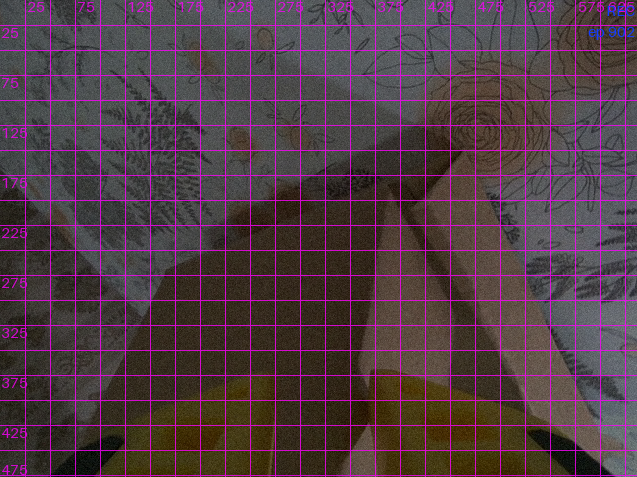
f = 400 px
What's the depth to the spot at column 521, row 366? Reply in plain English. Estimated at 5.2 inches.
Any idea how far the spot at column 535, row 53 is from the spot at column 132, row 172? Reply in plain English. They're about 10.4 inches apart.
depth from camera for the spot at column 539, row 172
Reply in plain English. Approximately 5.1 inches.
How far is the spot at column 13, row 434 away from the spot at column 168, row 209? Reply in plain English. That's roughly 16.2 inches.
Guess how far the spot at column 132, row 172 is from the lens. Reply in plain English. It's about 11.3 inches away.
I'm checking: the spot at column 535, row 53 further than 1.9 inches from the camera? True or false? true
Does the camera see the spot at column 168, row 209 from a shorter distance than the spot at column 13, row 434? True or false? true
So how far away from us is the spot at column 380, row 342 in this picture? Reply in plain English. The camera is 4.3 inches from the spot at column 380, row 342.
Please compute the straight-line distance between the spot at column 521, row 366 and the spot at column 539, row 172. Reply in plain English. Just about 2.5 inches.
